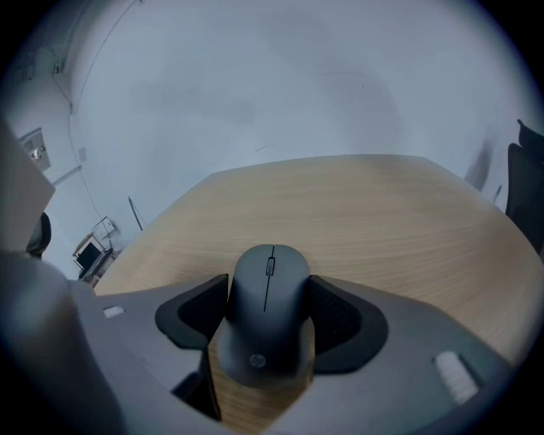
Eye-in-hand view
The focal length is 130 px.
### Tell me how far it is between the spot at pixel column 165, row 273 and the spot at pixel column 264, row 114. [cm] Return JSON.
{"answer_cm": 50.9}

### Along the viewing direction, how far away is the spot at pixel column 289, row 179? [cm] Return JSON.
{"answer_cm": 30.4}

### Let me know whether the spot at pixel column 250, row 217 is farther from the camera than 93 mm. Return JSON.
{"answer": true}

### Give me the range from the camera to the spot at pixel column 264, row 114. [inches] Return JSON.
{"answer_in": 14.8}

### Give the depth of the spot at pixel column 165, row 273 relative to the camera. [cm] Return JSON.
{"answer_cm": 14.4}

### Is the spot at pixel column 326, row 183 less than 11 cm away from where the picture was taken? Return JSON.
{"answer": false}

